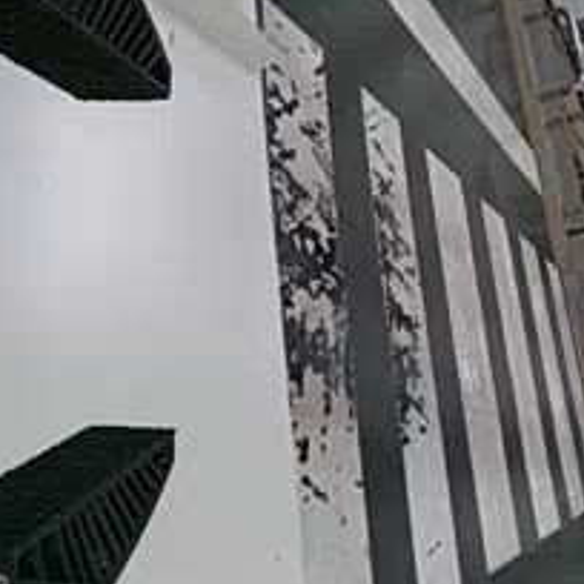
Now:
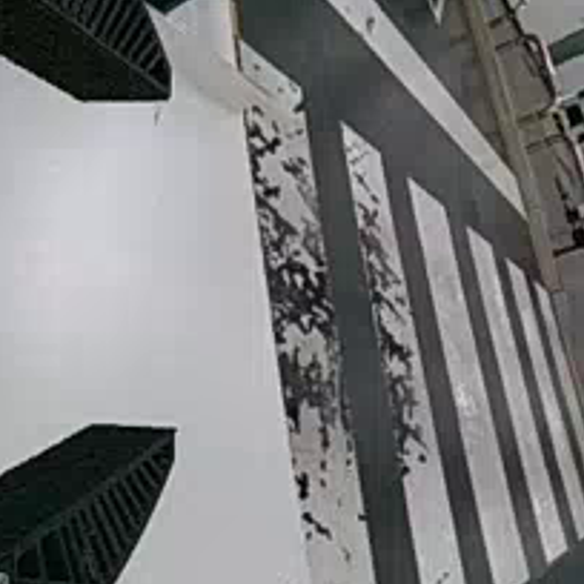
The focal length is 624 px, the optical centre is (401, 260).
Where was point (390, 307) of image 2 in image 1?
[400, 278]
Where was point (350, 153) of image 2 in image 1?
[369, 119]
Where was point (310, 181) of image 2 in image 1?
[326, 145]
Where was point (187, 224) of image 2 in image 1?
[196, 183]
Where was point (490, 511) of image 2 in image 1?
[487, 484]
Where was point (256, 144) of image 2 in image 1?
[273, 104]
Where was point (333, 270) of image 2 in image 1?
[344, 237]
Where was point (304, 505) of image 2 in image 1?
[303, 468]
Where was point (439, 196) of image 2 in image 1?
[455, 168]
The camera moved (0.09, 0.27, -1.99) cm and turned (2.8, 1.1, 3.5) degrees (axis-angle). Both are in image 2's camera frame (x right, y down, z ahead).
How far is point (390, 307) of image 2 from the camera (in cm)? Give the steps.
Match in image 1: (400, 278)
Lens distortion: small
Corrected for the turn = (400, 278) rotated by (-2.8, -1.1, -3.5) degrees = (390, 309)
Parallax in y = 309 - 307 = 2 px, too small to triangulate
Depth by eye ≈ 280.7 cm
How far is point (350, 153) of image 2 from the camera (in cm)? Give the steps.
Match in image 1: (369, 119)
Lens distortion: small
Corrected for the turn = (369, 119) rotated by (-2.8, -1.1, -3.5) degrees = (350, 153)
Parallax in x = 350 - 350 = 0 px, too small to triangulate
Depth by eye ≈ 296.1 cm
